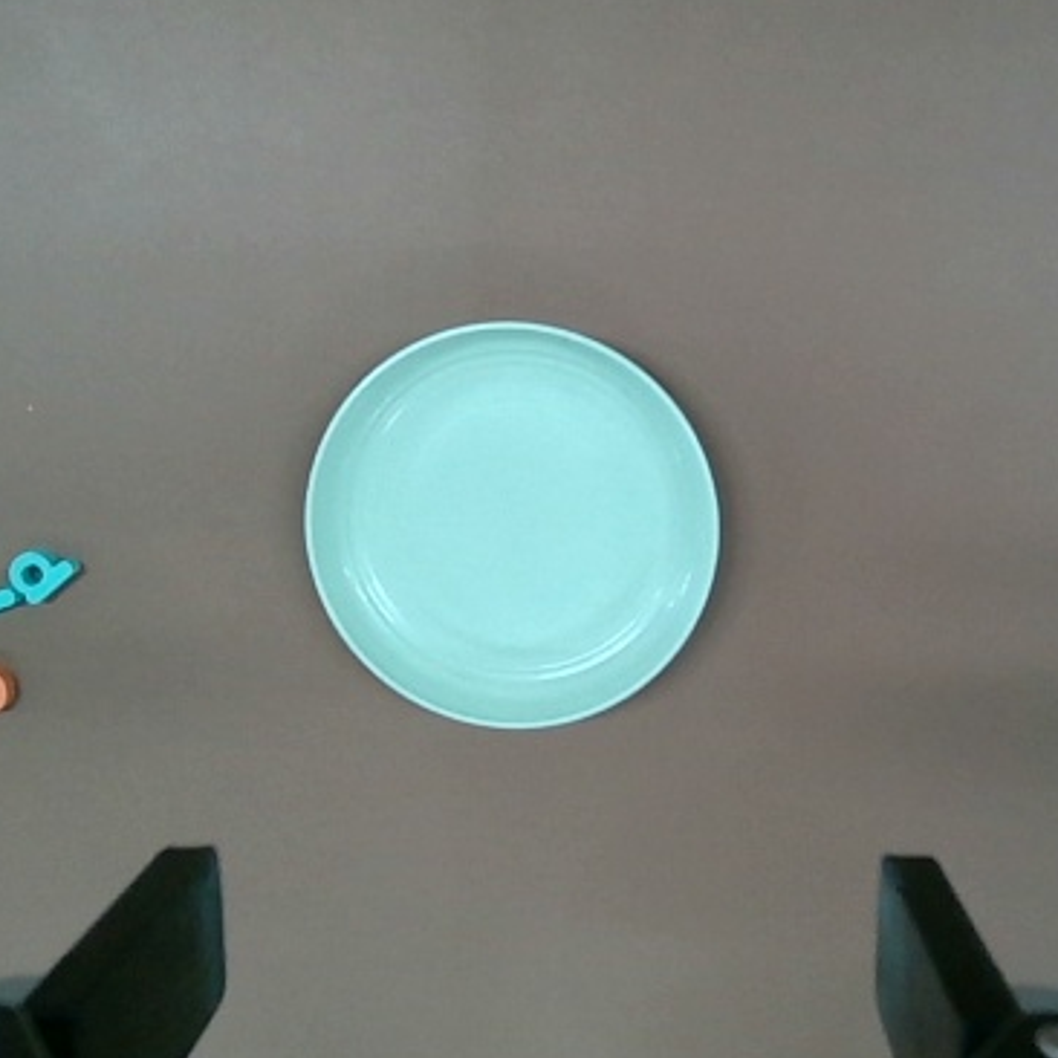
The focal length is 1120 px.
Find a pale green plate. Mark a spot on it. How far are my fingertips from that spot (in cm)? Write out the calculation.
Where the fingertips would meet: pixel (560, 880), depth ≈ 16.4 cm
Pale green plate: pixel (513, 524), depth ≈ 55.2 cm
Forward = object depth − fingertip depth = 55.2 − 16.4 = 38.8 cm
Right of the fingertips ≈ -4.9 cm
Down from the fingertips ≈ -3.4 cm
Distance = √(forward² + right² + down²) = √(38.8² + (-4.9)² + (-3.4)²) = 39.3 cm
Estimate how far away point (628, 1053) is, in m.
0.605
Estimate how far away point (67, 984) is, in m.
0.116
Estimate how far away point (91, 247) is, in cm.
54.7
